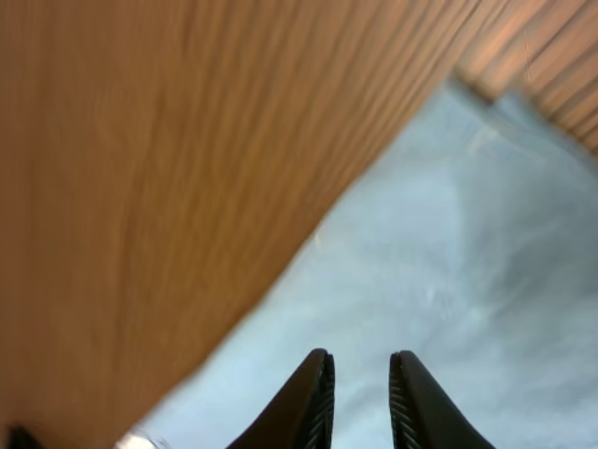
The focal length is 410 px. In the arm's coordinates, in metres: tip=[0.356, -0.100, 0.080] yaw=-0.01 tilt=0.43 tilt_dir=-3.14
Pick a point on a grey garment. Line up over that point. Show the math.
Grey garment: pixel (484, 262)
Spot straight below the gripper: (449, 227)
Offset right in the image ~ 0.016 m
Offset up in the image ~ -0.014 m
Image right, in the arm's axes = (cos(yaw), sin(yaw)) = (cos(-0.01), sin(-0.01)) = (1.000, -0.010)
Image up, in the arm's axes = (-sin(yaw), cos(yaw)) = (0.010, 1.000)
Move = offset right * image right + offset up * image up = 0.016 * (1.000, -0.010) + (-0.014) * (0.010, 1.000) = (0.016, -0.014) m
Goal = tip + move = (0.356, -0.100) + (0.016, -0.014) = (0.372, -0.114) m
Distance to move = sqrt(0.016**2 + (-0.014)**2) = 0.021 m
Lined up before moving (within 0.02 m)? 0.021 >= 0.02, so no
